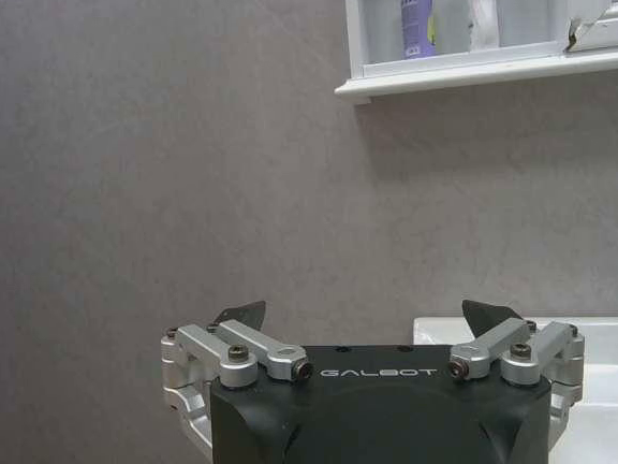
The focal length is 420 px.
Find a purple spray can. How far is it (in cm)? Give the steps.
Position in the image: (416, 4)
Edges: (403, 16), (431, 14)
Size in pixels = sqrt((431 - 403)^2 + (16 - 14)^2) = 28 px
Actual size ≈ 4.0 cm
Distance = focal length * actual size / size in pixels = 420 * 4.0 / 28 = 60.0 cm
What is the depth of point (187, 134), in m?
0.759
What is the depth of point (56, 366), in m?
0.898
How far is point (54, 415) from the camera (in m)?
0.921
